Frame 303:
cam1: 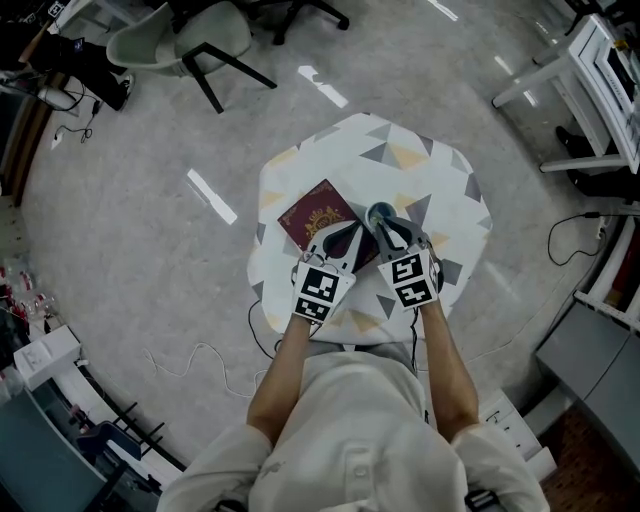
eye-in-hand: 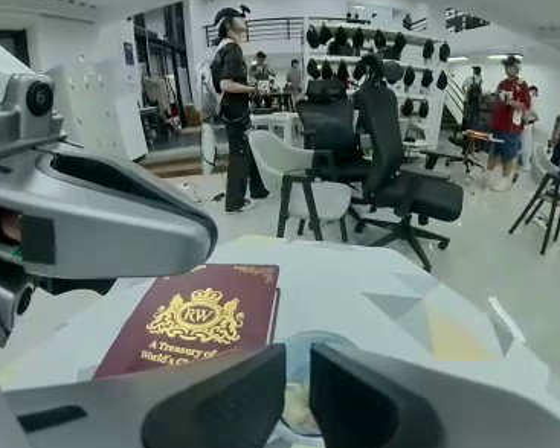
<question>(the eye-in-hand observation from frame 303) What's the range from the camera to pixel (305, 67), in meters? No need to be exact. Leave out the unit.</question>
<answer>2.6</answer>
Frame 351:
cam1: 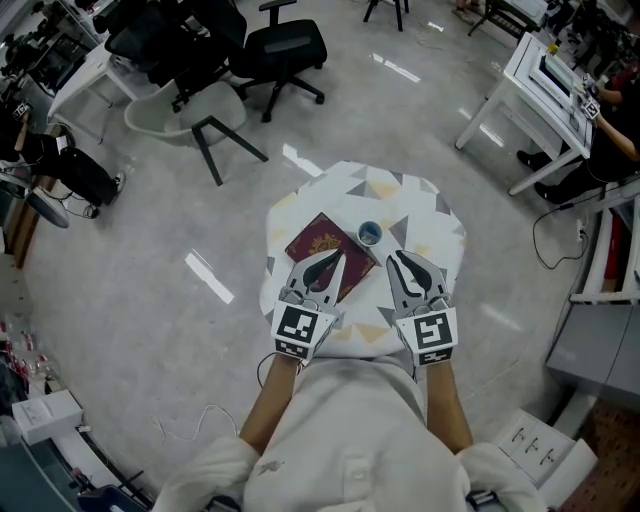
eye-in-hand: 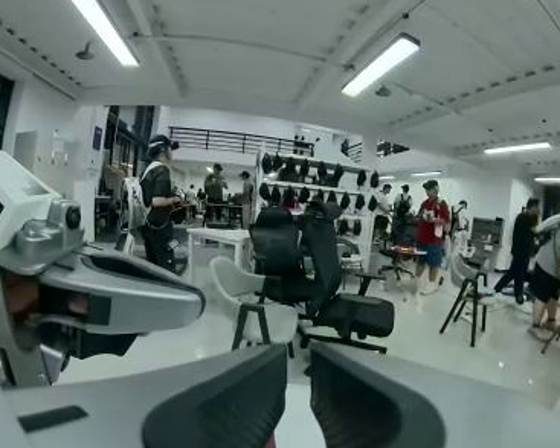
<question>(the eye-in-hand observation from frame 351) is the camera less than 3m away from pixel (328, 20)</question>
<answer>yes</answer>
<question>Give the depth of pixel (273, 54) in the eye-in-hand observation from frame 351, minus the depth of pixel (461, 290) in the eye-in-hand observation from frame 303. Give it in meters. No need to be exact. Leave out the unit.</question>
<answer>1.3</answer>
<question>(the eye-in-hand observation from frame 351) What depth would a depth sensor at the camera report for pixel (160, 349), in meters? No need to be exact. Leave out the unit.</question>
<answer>1.5</answer>
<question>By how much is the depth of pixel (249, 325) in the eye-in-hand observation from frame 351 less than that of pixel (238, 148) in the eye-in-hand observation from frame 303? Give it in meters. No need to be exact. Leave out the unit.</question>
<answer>0.8</answer>
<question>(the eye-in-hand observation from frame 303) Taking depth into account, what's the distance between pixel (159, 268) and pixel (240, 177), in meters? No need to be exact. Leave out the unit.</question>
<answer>2.0</answer>
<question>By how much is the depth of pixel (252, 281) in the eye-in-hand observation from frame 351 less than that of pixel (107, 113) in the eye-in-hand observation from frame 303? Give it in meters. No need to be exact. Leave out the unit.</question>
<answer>1.3</answer>
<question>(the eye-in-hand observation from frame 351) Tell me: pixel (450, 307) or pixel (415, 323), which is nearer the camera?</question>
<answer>pixel (415, 323)</answer>
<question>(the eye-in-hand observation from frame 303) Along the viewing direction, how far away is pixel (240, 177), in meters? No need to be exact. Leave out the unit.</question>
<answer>2.0</answer>
